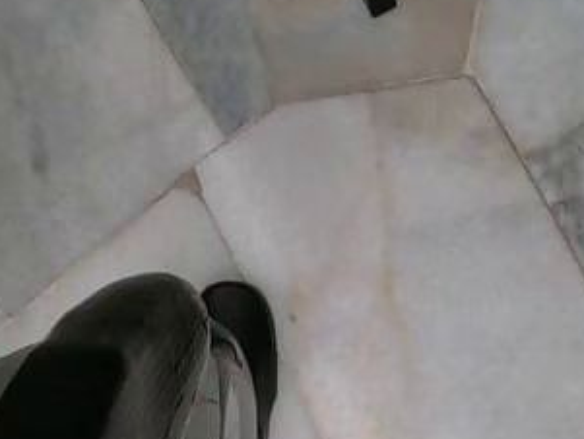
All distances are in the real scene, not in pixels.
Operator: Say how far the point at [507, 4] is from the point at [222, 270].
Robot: 30.7 centimeters.
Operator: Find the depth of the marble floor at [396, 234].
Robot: 62.5 centimeters.
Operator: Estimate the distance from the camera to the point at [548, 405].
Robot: 61.3 centimeters.
